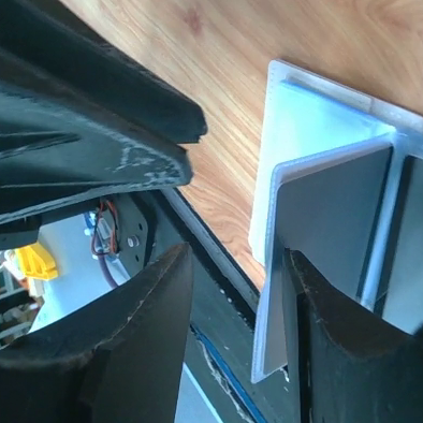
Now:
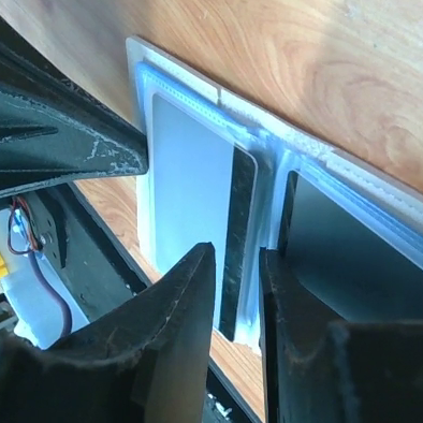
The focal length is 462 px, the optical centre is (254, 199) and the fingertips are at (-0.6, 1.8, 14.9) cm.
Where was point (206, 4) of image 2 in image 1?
[397, 41]
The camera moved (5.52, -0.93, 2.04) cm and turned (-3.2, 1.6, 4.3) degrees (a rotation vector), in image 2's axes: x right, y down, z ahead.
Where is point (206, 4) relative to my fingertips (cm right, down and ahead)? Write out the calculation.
Same point in image 1: (397, 41)
Lens distortion: small
Corrected for the turn = (397, 41) rotated by (3.2, -1.6, -4.3) degrees = (373, 3)
Disparity in x = 373 − 206 = 167 px
Pixels from centre = 373 − 254 = 119 px
Depth = (focal length × move right − pixels from centre × move ahead) / disparity = (462 × 5.52 − 119 × 2.04) / 167 = (2550.24 − 242.76) / 167 = 2307.48 / 167 = 13.8 cm
Right of the camera = (x − centre x) × depth / focal length = (206 − 254) × 13.8 / 462 = -1.4 cm
Down from the camera = (y − centre y) × depth / focal length = (4 − 199) × 13.8 / 462 = -5.8 cm
Offset = (right, down, depth) − fingertips = (-1.4, -5.8, 13.8) − (-0.6, 1.8, 14.9) = (-0.8, -7.6, -1.1) cm
Between the fingers? no
